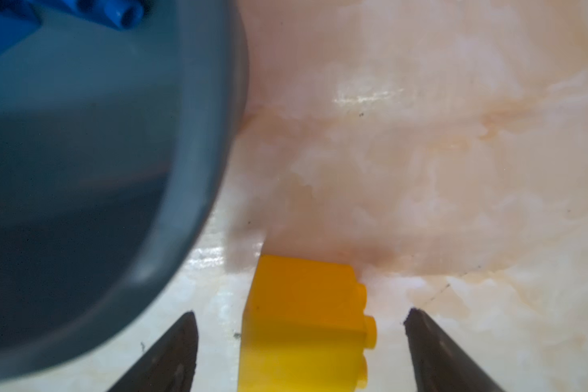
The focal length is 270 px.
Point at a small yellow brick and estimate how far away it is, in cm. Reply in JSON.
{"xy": [301, 330], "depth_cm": 8.2}
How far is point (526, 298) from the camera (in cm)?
11.4
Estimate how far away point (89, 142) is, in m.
0.096
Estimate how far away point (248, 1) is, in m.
0.087
